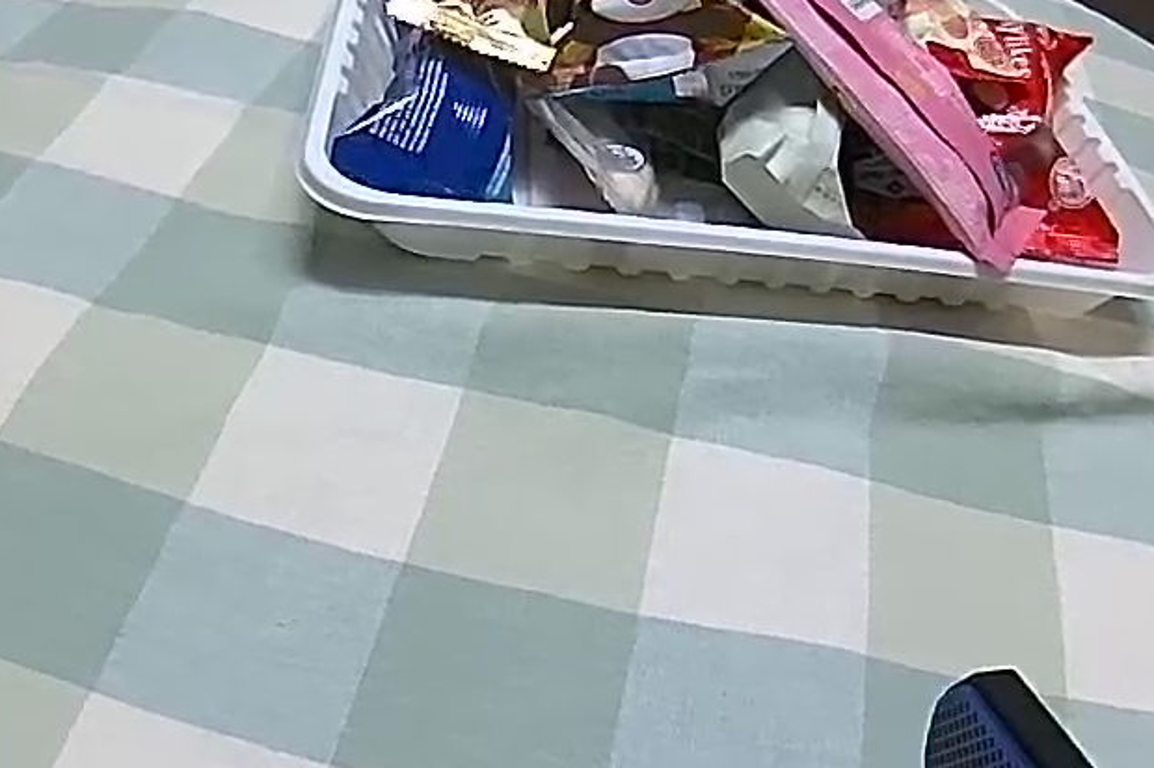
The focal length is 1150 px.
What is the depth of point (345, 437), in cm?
27.7
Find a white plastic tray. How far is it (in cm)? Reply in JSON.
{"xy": [544, 231], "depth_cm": 29.6}
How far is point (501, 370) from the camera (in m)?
0.294
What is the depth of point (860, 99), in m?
0.306
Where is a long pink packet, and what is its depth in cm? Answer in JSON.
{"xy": [885, 80], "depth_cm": 30.9}
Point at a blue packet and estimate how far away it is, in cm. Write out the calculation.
Pixel: (442, 121)
Edge pixels: (365, 113), (511, 126)
Span in pixels = sqrt((511 - 365)**2 + (126 - 113)**2) = 147 px
Physical span ~ 4.4 cm
Distance = focal length * physical span / span in pixels = 1150 * 4.4 / 147 = 34.4 cm
